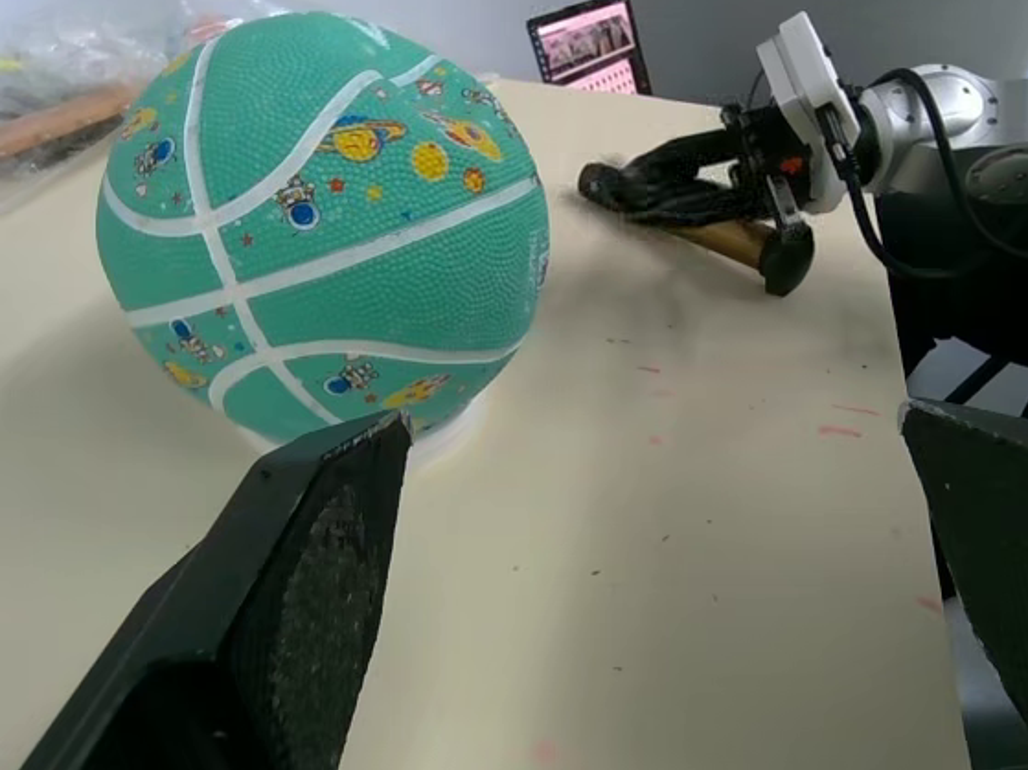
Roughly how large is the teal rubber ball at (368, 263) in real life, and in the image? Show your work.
Physical size ≈ 15.6 cm
Edge pixels: (145, 91), (504, 369)
Size in the image = √((504 - 145)² + (369 - 91)²) = 454 px
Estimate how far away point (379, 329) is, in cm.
23.3
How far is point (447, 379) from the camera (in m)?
0.265
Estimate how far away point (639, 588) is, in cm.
26.9
